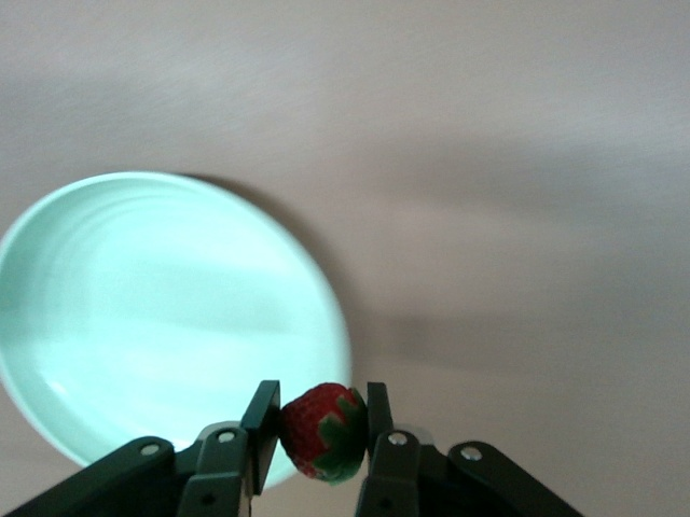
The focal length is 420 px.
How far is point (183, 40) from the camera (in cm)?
20.4
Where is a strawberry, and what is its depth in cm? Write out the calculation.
Location: (320, 432)
Edges: (323, 383), (323, 480)
Size in pixels = 480 - 383 = 97 px
Physical size ≈ 3.1 cm
Distance = focal length · physical size / size in pixels = 420 · 3.1 / 97 = 13.4 cm
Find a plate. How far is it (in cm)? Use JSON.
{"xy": [130, 312], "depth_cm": 24.7}
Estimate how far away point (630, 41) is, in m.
0.189
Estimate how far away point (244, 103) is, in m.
0.210
